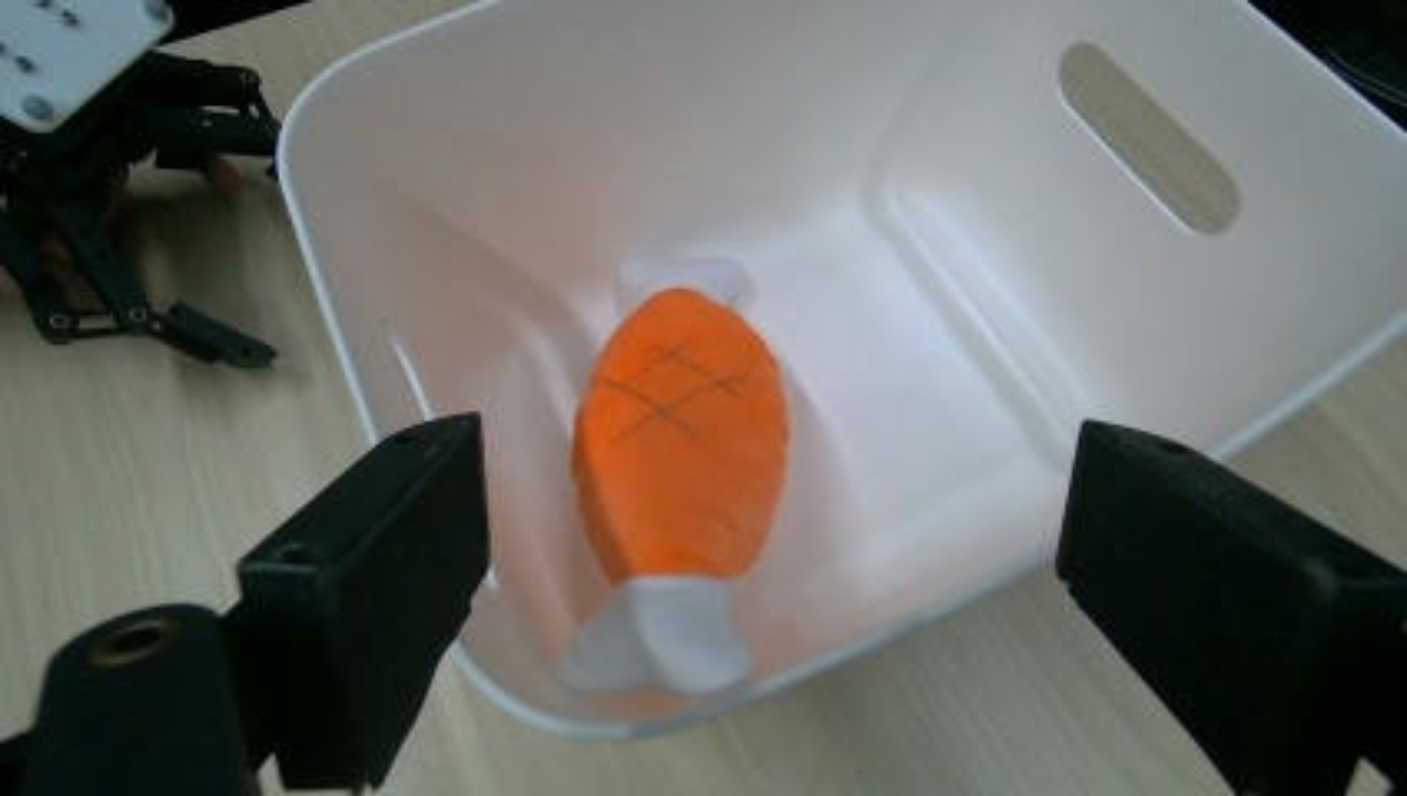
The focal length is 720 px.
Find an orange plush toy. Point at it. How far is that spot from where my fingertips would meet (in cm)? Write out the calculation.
Where the fingertips would meet: pixel (759, 439), depth ≈ 11.2 cm
Orange plush toy: pixel (681, 416), depth ≈ 22.8 cm
Ahead = object depth - fingertip depth = 22.8 - 11.2 = 11.6 cm
Right of the fingertips ≈ -1.5 cm
Down from the fingertips ≈ -0.1 cm
Total distance = √(ahead² + right² + down²) = √(11.6² + (-1.5)² + (-0.1)²) = 11.7 cm
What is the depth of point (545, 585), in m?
0.275
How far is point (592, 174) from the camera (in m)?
0.264
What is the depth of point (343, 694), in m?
0.064
